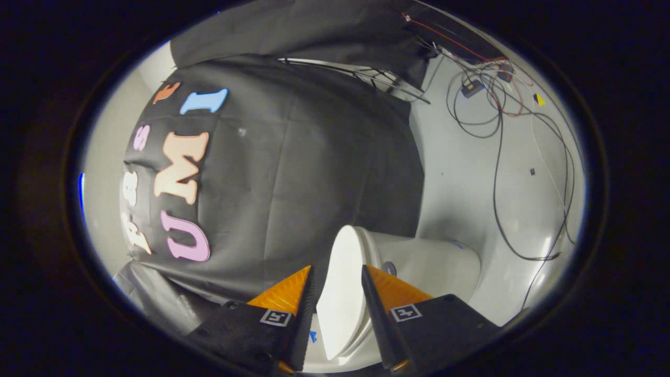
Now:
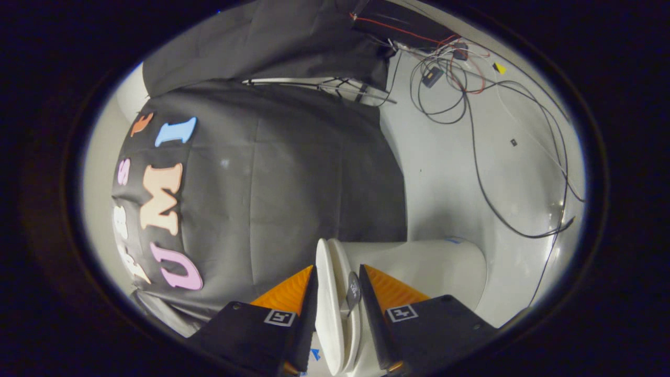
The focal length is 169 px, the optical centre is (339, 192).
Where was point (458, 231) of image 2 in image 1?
[464, 237]
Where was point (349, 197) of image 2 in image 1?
[372, 186]
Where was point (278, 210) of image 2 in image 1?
[303, 190]
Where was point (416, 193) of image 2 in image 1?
[433, 193]
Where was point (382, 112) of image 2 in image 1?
[413, 109]
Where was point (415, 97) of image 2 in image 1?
[451, 103]
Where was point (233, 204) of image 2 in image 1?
[257, 179]
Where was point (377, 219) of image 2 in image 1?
[393, 210]
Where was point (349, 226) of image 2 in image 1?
[366, 214]
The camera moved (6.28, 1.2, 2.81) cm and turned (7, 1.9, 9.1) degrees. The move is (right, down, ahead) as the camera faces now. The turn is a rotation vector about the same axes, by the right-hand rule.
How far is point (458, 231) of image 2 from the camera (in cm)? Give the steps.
In image 1: (464, 237)
Lens distortion: too large to triangulate
Depth by eye ≈ 30.8 cm
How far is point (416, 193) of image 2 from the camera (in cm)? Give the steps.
In image 1: (433, 193)
Lens distortion: too large to triangulate
Depth by eye ≈ 49.8 cm
